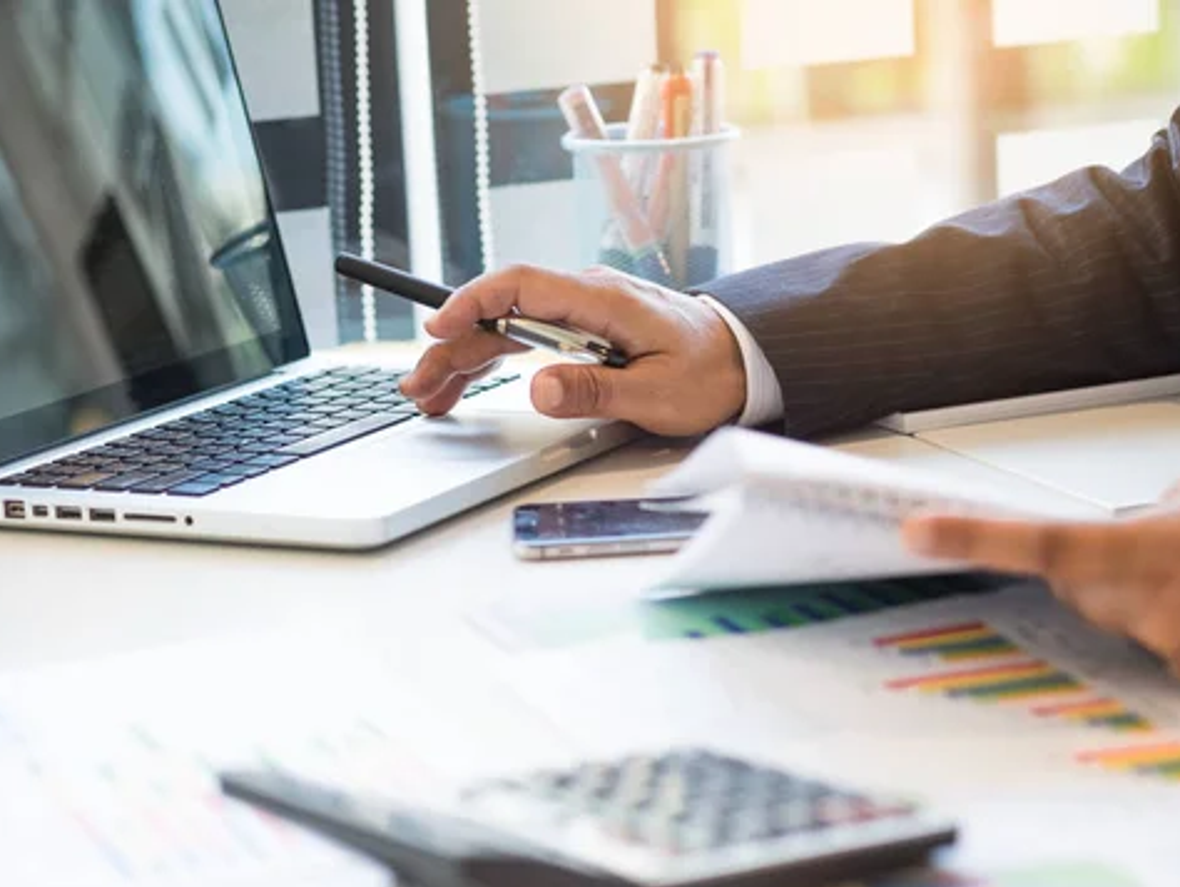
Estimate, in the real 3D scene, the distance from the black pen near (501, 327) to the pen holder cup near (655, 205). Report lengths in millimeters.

318

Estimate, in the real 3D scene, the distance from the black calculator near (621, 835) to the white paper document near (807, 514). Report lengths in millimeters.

173

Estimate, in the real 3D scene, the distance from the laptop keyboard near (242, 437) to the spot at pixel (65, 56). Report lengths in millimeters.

211

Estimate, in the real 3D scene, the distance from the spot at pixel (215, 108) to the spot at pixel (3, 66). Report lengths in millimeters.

155

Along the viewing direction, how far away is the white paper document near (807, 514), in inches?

40.0

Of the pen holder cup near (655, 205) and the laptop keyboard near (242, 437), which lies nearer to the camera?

laptop keyboard

